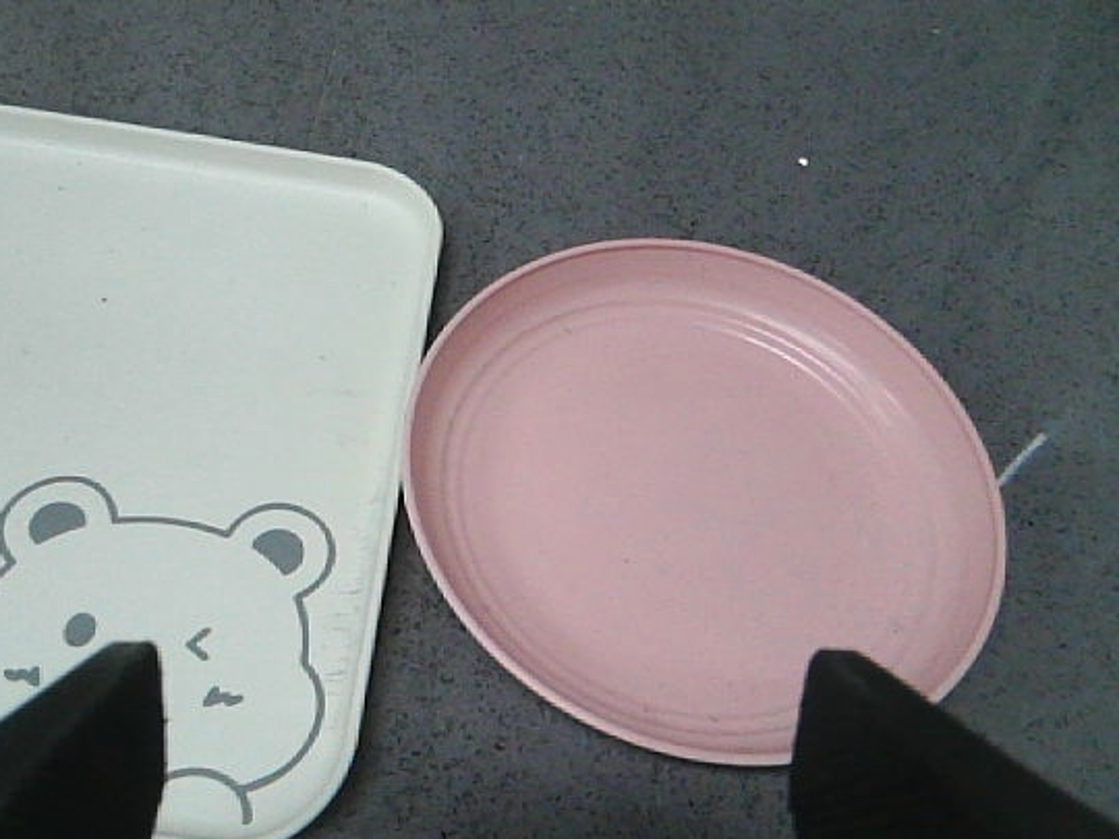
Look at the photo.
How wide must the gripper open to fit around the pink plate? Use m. I'd put it at 0.195 m.
